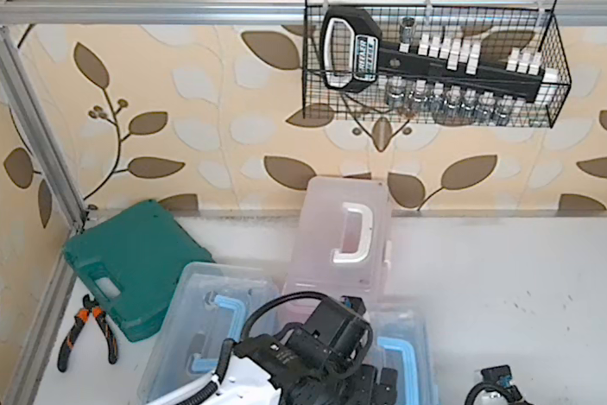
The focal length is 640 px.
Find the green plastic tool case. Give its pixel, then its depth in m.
(143, 251), 1.112 m
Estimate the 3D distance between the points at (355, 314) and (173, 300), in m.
0.375
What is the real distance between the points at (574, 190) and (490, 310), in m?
0.311
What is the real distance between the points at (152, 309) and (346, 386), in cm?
42.3
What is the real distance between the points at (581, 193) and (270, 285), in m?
0.633
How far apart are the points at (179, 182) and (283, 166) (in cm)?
20.3
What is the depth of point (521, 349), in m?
1.081
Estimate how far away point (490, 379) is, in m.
0.808
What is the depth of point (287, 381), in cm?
60.0
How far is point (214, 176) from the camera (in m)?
1.199
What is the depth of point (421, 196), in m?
1.235
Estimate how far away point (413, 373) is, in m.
0.868
